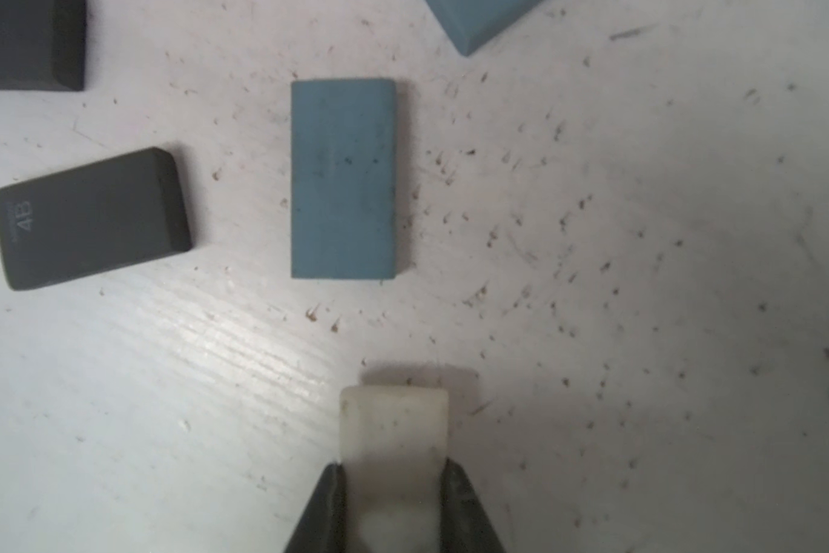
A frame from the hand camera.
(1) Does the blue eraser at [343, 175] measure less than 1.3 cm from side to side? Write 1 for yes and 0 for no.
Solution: 0
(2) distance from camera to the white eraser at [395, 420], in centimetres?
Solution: 9.3 cm
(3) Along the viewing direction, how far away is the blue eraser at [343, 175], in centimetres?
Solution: 9.5 cm
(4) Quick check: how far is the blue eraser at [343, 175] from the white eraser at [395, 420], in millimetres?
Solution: 54 mm
